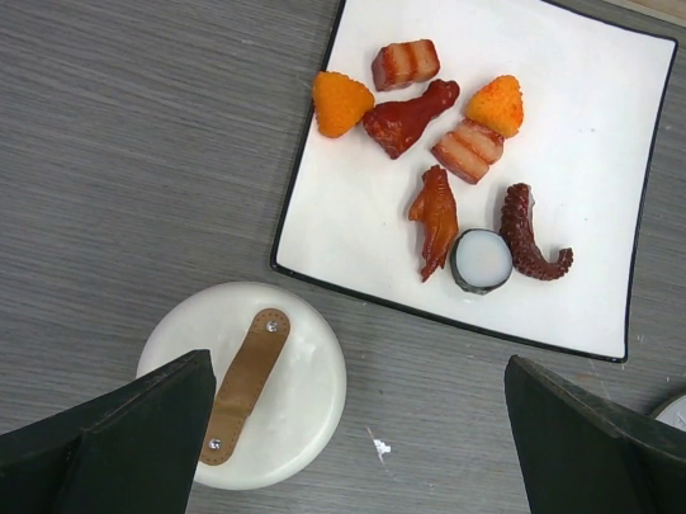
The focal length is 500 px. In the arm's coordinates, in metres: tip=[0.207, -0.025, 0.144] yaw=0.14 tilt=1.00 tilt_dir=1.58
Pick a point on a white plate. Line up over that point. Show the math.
White plate: at (591, 76)
Where the gripper would land: (317, 360)
Offset right in the image ≈ 0.171 m
Offset up in the image ≈ 0.181 m
Image right, in the arm's axes = (cos(yaw), sin(yaw)) = (cos(0.14), sin(0.14)) = (0.990, 0.140)
Image up, in the arm's axes = (-sin(yaw), cos(yaw)) = (-0.140, 0.990)
Move = offset right × image right + offset up × image up = 0.171 × (0.990, 0.140) + 0.181 × (-0.140, 0.990) = (0.144, 0.203) m
Goal = tip + move = (0.207, -0.025) + (0.144, 0.203) = (0.351, 0.178) m
Distance to move = √(0.144² + 0.203²) = 0.249 m
Lined up to begin with (within 0.02 m)? 0.249 ≥ 0.02, so no
